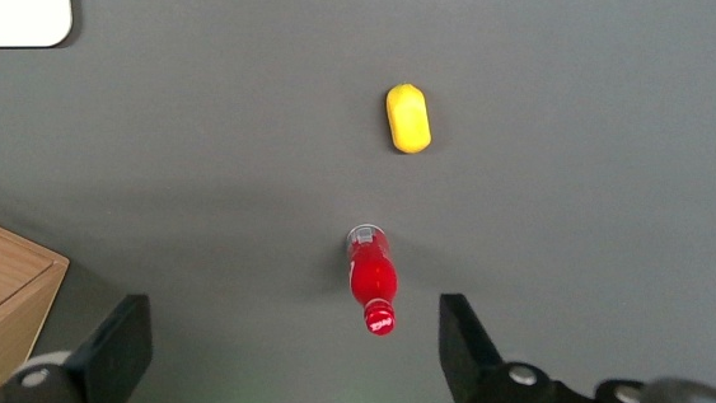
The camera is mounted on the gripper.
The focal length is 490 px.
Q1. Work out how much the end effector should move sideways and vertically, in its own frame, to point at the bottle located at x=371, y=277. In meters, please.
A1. Right by 0.061 m; down by 0.137 m.

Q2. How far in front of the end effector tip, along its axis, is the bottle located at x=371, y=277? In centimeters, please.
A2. 33.5 cm.

